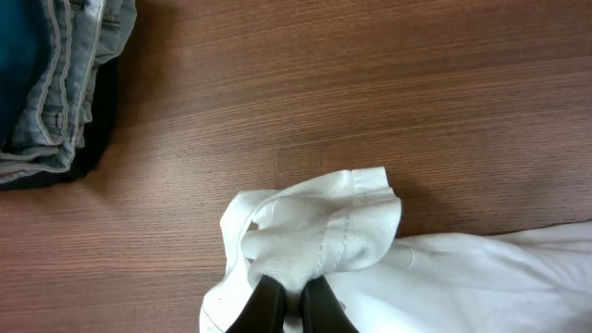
is pixel (499, 142) nearer to camera compared to pixel (279, 301)
Nope
Give me the depth of pixel (504, 29).
24.6 cm
How much distance separates the camera from pixel (244, 24)?
27.8 cm
